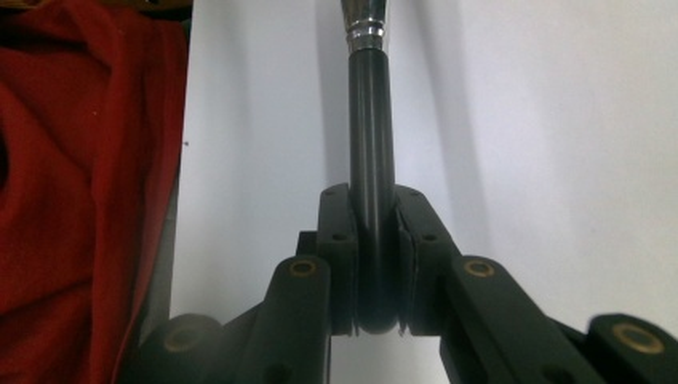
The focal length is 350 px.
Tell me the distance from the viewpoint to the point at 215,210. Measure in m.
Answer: 0.160 m, roughly.
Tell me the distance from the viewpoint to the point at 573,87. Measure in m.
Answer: 0.150 m, roughly.
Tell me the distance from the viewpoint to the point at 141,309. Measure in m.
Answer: 0.211 m, roughly.
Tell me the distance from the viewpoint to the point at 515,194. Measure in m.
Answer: 0.145 m, roughly.
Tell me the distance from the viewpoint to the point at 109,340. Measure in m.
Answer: 0.204 m, roughly.
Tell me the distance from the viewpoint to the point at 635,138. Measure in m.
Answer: 0.143 m, roughly.
